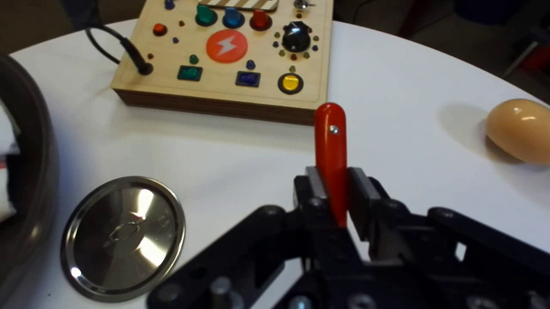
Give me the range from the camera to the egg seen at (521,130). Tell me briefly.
0.255m from the camera.

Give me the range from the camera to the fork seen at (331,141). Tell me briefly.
0.166m from the camera.

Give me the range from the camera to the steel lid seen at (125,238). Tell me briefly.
0.262m from the camera.

